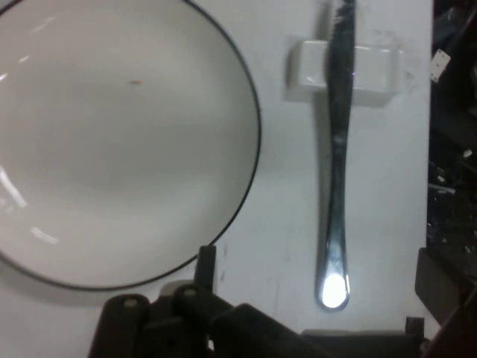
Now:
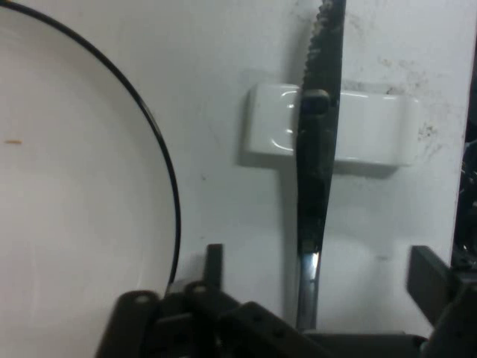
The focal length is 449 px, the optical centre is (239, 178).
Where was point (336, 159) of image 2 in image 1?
[354, 89]
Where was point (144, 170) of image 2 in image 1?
[224, 102]
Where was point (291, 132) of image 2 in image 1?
[323, 72]
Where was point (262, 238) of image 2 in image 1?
[304, 149]
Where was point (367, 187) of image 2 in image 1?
[371, 113]
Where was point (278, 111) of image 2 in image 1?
[314, 59]
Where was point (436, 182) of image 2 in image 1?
[415, 109]
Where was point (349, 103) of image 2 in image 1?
[360, 53]
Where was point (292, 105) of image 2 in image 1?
[323, 55]
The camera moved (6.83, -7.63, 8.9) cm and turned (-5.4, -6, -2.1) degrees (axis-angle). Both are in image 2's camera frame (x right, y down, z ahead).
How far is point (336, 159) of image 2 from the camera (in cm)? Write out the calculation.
Same point in image 1: (354, 89)
Lens distortion: small
Corrected for the turn = (354, 89) rotated by (5.4, 6, 2.1) degrees = (413, 46)
Shift in y = 46 - 159 = -113 px
Pixels from centre = 46 - 178 = -132 px
Depth = (focal length * move down - pixels from centre * move ahead) / shift = (449 * (-7.63) - (-132) * 8.9) / (-113) = (-3425.87 - (-1174.8)) / (-113) = -2251.07 / (-113) = 19.9 cm
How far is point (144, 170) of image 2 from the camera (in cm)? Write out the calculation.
Same point in image 1: (224, 102)
Lens distortion: small
Corrected for the turn = (224, 102) rotated by (5.4, 6, 2.1) degrees = (275, 58)
Shift in x = 275 - 144 = 131 px
Pixels from centre = 275 - 239 = 36 px
Depth = (focal length * move right - pixels from centre * move ahead) / shift = (449 * 6.83 - 36 * 8.9) / 131 = (3066.67 - 320.4) / 131 = 2746.27 / 131 = 21.0 cm
